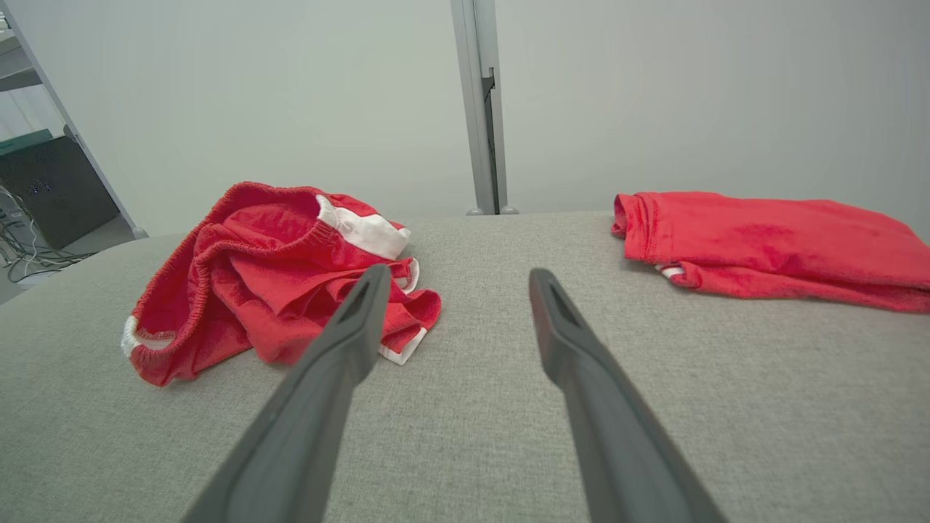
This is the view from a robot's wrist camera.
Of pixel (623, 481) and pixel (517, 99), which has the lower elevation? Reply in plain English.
It's pixel (517, 99).
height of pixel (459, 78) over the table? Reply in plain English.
It's 4.3 inches up.
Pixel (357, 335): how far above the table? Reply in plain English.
It's 5.1 inches up.
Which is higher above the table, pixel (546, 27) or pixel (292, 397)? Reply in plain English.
It's pixel (546, 27).
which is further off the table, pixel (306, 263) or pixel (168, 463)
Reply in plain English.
Pixel (306, 263) is higher.
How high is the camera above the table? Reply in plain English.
The camera is at 7.2 inches.
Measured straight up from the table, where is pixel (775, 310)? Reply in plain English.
It's 0.0 inches up.
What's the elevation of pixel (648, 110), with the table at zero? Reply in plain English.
Its height is 1.1 inches.
